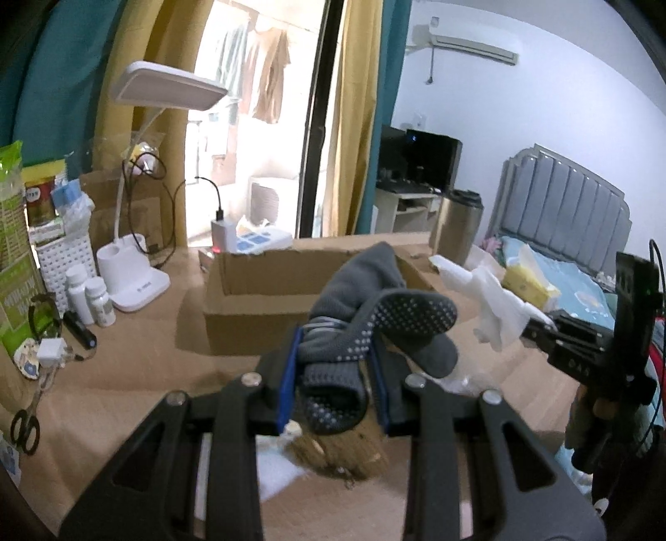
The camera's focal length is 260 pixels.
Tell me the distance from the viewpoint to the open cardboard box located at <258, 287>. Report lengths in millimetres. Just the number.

347

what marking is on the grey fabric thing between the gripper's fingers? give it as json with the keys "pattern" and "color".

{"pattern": "dots", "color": "white"}

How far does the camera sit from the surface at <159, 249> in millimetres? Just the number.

414

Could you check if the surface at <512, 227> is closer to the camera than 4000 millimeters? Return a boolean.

True

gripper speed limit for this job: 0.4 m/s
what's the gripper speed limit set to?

the gripper speed limit is 0.4 m/s.

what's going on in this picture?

a black gripper is holding a dark grey item with white dots over a cluttered table, with a second gripper off to the right and a bed and a bright doorway behind.

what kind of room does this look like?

it looks like a bedroom.

